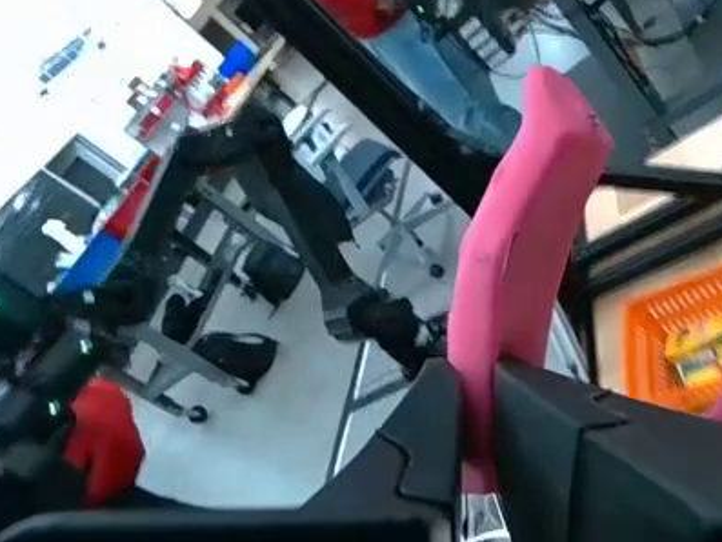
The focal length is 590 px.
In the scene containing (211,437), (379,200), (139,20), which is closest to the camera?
(379,200)

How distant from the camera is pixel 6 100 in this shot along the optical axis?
399.7cm

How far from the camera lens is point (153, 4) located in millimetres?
4526

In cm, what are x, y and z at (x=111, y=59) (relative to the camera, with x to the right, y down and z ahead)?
(-171.3, -147.0, 434.5)

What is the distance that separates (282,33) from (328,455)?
227.1 centimetres

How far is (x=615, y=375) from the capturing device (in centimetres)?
56.0

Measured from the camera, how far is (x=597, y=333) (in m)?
0.614

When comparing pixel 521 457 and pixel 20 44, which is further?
pixel 20 44

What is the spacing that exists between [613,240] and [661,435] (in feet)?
2.130

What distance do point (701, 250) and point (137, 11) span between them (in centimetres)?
472.3

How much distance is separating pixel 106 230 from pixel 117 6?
1813 mm

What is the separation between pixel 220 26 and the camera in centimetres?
475.2

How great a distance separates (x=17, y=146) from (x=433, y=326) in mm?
4007

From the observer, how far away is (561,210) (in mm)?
100

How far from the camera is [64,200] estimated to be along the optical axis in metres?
4.105

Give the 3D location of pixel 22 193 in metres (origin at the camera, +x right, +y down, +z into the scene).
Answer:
(-2.131, -0.487, 4.003)

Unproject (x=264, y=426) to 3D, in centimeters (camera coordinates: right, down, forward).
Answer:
(-50.9, 83.9, 323.6)

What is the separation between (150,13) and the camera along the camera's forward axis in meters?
4.509

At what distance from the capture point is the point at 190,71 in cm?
458.9

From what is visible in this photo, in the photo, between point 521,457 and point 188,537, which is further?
point 521,457

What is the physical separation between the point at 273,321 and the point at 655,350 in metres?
3.742

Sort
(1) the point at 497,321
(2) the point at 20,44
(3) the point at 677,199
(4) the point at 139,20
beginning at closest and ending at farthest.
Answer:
(1) the point at 497,321 → (3) the point at 677,199 → (2) the point at 20,44 → (4) the point at 139,20

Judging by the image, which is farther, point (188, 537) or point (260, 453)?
point (260, 453)
